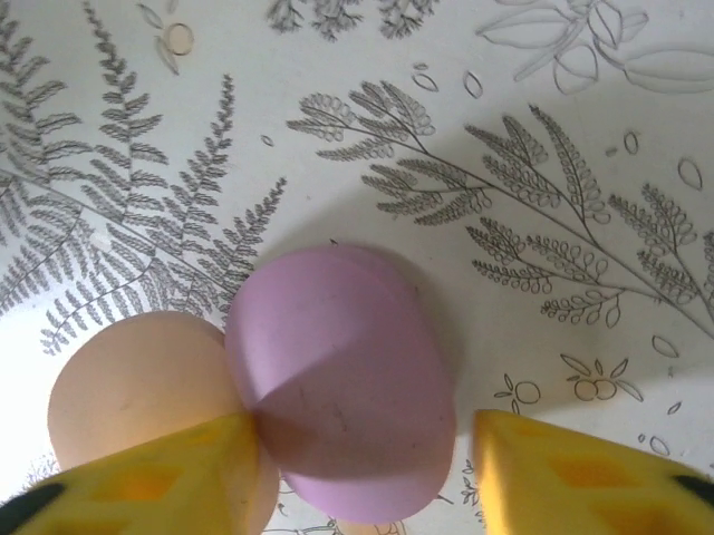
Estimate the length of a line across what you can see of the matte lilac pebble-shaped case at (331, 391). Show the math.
True size ≈ 4.1 cm
Opposite edges: (258, 422), (439, 348)
Apparent size = √((439 − 258)² + (422 − 348)²) = 196 px
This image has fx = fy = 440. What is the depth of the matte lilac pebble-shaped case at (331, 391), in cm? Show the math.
Distance from the camera = focal length × true size / apparent size = 440 × 4.1 / 196 = 9.2 cm
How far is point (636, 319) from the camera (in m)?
0.09
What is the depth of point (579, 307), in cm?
9.7
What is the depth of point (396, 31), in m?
0.10
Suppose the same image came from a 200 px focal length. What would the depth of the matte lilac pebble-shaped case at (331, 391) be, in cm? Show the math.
Distance from the camera = focal length × true size / apparent size = 200 × 4.1 / 196 = 4.2 cm
